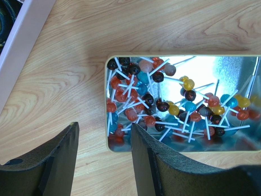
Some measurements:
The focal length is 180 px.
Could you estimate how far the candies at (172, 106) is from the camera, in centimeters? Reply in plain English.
Along the camera's viewing axis, the candies at (172, 106) is 24.1 cm out.
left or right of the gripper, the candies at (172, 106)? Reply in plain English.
In this image, the candies at (172, 106) sits on the gripper's right.
